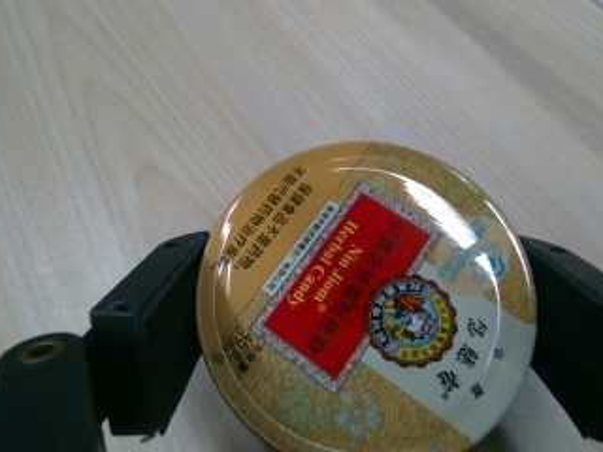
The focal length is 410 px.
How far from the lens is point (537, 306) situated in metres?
0.078

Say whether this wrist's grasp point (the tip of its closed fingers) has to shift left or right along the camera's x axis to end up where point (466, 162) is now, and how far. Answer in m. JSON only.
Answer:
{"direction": "right", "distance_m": 0.037}

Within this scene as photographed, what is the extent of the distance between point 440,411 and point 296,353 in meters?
0.025

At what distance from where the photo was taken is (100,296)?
0.385ft

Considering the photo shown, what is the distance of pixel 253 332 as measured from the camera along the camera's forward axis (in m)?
0.072

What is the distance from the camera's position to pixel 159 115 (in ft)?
0.454

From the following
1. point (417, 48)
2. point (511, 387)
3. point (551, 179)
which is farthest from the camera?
point (417, 48)

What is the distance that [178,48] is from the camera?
0.149m

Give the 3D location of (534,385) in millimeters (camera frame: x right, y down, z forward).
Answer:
(58, 39, 98)

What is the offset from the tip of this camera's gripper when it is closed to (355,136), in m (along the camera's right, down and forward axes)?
(0.004, -0.035, 0.018)

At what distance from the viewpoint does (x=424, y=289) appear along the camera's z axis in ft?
0.237

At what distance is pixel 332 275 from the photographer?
7.4cm

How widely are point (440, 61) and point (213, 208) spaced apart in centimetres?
9.1

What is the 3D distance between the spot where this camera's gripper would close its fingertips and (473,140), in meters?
0.054

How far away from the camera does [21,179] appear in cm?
13.4

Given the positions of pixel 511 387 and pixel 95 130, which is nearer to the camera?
pixel 511 387

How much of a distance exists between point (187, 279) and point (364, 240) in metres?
0.034

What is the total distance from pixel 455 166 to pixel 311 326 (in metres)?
0.077

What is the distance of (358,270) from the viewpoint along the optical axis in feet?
0.244

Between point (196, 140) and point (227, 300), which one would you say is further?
point (196, 140)

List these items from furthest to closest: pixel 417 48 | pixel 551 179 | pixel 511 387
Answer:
pixel 417 48, pixel 551 179, pixel 511 387

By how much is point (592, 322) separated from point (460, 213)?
0.028 meters

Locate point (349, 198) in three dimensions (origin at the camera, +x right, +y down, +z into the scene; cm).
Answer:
(0.9, -0.5, 7.9)

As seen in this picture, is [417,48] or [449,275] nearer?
[449,275]

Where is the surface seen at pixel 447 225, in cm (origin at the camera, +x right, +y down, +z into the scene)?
(2.8, 0.0, 7.6)

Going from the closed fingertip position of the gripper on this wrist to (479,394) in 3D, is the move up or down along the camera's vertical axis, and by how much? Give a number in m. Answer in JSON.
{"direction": "down", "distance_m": 0.021}
